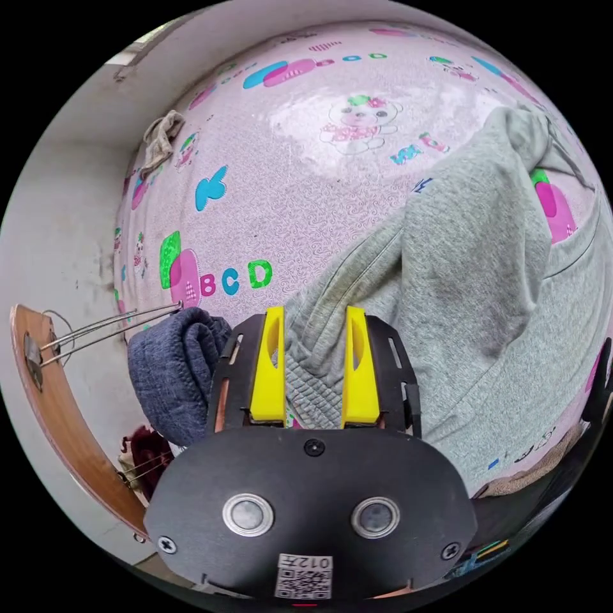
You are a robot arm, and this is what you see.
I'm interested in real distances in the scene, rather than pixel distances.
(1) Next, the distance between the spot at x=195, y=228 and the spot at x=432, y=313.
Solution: Just about 13.5 in.
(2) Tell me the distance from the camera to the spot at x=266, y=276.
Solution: 8.0 in.
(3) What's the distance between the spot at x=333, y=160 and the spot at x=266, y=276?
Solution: Straight line: 6.1 in.
